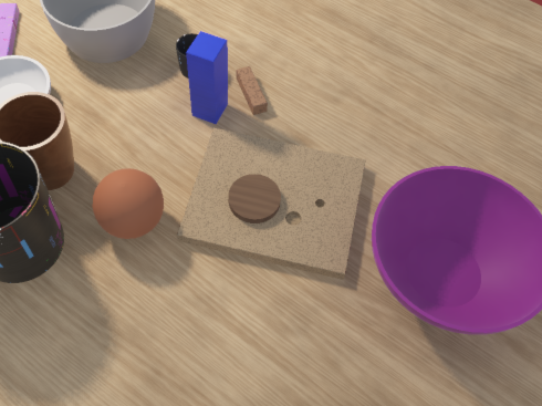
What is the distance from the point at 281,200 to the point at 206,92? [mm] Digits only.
137

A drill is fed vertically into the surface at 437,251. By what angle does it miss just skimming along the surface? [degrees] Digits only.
90

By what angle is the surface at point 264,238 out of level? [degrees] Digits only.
0

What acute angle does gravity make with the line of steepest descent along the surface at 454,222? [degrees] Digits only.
45

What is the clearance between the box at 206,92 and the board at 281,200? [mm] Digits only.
14

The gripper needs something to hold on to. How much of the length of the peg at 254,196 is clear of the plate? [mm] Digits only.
9

